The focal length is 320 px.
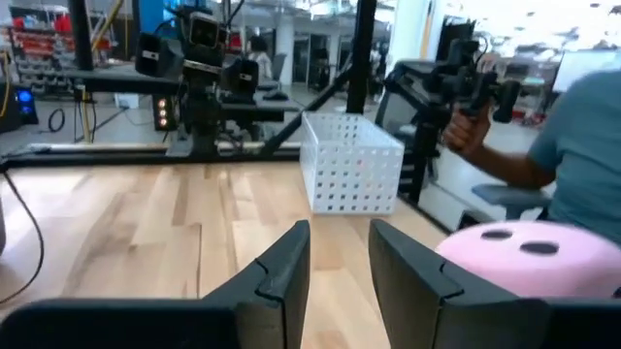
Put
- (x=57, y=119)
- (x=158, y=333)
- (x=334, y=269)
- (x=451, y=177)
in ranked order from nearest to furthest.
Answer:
(x=158, y=333) → (x=334, y=269) → (x=451, y=177) → (x=57, y=119)

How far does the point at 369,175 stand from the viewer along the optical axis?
0.51m

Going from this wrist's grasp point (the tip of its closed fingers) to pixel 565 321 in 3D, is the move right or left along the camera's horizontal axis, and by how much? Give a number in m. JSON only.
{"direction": "right", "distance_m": 0.019}

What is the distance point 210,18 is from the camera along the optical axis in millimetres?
510

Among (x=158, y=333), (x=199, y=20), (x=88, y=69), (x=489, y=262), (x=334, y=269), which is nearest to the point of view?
(x=158, y=333)

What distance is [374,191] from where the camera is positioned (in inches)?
20.54

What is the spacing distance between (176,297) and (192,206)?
219 millimetres

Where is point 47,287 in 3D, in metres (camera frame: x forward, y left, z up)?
(0.325, 0.279, -0.115)

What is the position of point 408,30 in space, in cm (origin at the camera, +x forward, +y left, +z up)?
(392.3, -118.4, 185.0)

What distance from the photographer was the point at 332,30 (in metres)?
4.32

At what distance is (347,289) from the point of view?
14.08 inches

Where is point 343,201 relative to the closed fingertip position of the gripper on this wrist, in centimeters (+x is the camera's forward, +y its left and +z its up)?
(41.2, -4.0, -1.9)

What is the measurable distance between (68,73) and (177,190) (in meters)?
0.85

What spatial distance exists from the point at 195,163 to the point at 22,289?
42.0cm

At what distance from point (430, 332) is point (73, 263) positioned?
434 millimetres

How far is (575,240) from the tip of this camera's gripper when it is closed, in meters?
0.14

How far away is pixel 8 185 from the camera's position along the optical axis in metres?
0.54

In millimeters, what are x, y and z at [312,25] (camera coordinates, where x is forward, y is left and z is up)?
(4234, 9, 2059)

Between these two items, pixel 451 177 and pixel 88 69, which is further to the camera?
pixel 451 177

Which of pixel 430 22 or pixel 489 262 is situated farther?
pixel 430 22

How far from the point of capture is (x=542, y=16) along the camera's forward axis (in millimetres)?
3618

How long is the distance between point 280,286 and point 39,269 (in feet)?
1.28

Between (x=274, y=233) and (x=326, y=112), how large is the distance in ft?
1.28

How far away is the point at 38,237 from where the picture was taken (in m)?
0.41

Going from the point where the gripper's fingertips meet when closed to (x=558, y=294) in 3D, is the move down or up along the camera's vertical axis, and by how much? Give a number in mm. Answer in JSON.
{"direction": "down", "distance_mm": 34}

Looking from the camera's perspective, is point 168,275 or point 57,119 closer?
point 168,275

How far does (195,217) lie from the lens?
486mm
